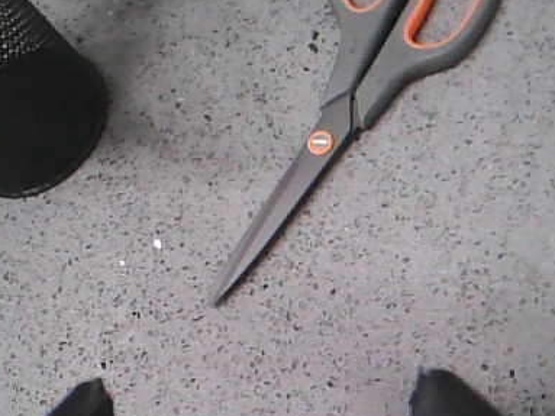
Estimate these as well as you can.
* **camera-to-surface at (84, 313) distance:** 30 centimeters
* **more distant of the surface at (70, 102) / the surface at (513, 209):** the surface at (70, 102)
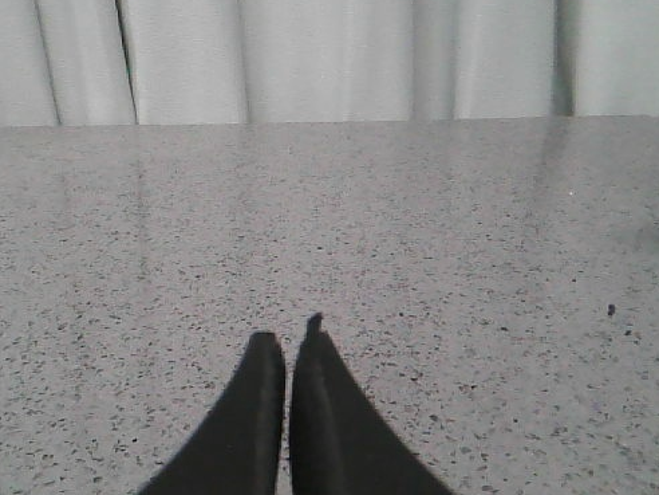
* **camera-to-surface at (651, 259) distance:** 37 centimeters
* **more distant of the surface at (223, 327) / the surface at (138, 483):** the surface at (223, 327)
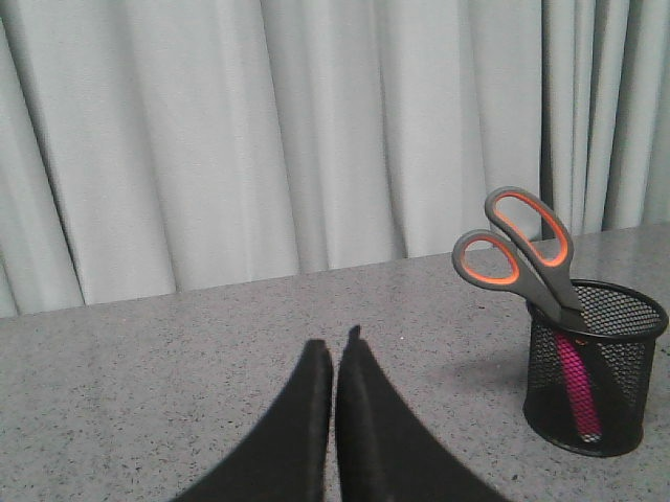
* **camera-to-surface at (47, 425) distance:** 42 centimeters
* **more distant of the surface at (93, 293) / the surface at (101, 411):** the surface at (93, 293)
